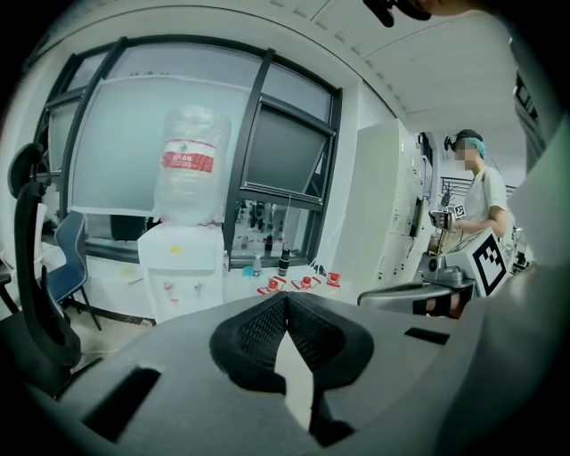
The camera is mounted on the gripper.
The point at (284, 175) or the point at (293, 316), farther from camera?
point at (284, 175)
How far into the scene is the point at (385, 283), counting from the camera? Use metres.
0.987
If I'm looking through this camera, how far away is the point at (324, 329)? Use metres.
0.061
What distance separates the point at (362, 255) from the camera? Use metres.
0.974
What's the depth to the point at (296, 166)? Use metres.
1.249
